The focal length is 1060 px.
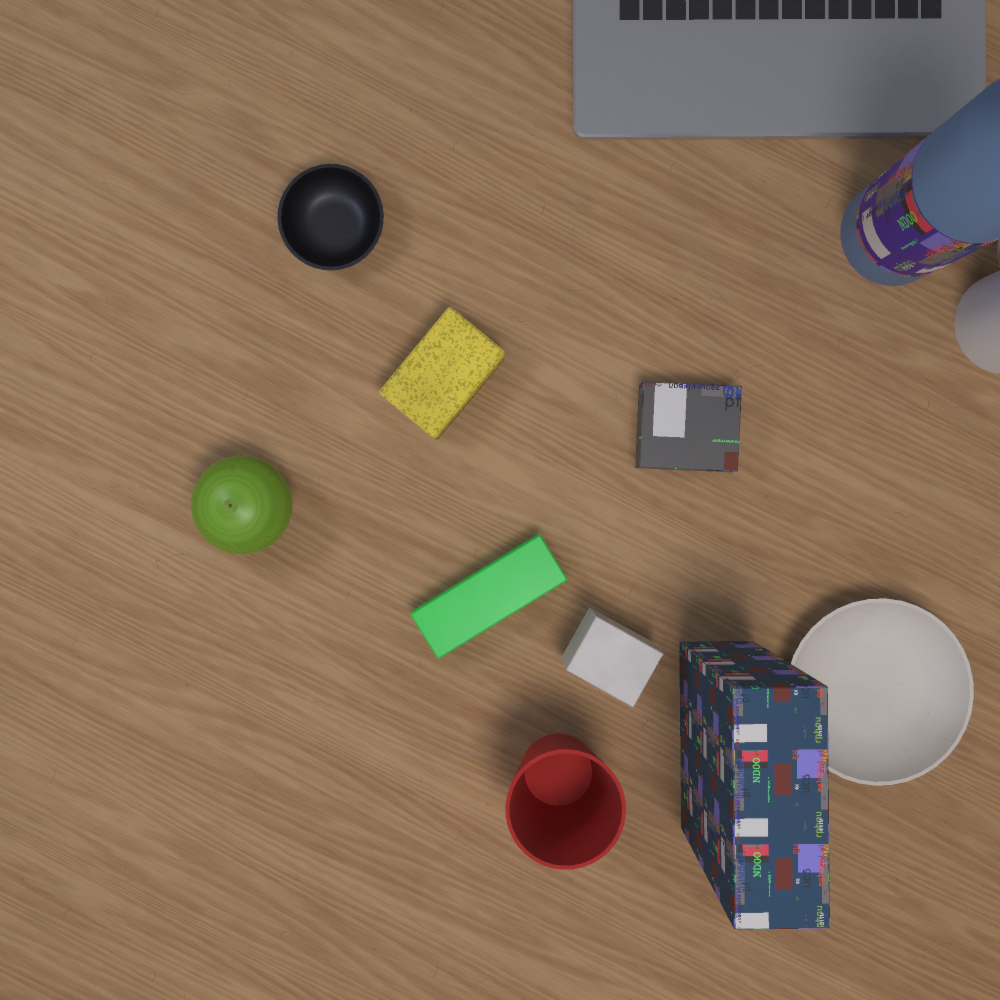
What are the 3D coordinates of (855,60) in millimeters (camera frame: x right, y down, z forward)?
(291, -360, 869)

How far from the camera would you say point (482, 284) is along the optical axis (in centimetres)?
88.4

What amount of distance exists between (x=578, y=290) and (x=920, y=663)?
421mm

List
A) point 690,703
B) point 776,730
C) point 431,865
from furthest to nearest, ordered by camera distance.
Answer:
point 431,865, point 690,703, point 776,730

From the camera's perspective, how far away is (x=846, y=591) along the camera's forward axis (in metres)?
0.89

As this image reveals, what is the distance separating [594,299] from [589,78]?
17.9 cm

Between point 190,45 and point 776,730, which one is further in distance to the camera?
point 190,45

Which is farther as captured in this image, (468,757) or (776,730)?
(468,757)

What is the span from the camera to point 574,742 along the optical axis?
0.84m

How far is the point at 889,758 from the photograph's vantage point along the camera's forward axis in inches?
34.36

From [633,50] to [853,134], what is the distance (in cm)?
19.3

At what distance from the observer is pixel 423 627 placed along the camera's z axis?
0.86 m

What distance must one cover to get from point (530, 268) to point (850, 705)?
45.1 cm

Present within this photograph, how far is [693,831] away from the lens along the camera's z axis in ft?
2.72

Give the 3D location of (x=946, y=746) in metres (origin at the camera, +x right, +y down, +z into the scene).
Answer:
(0.362, 0.200, 0.859)

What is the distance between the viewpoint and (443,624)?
2.827 feet

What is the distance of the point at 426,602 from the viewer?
34.60 inches
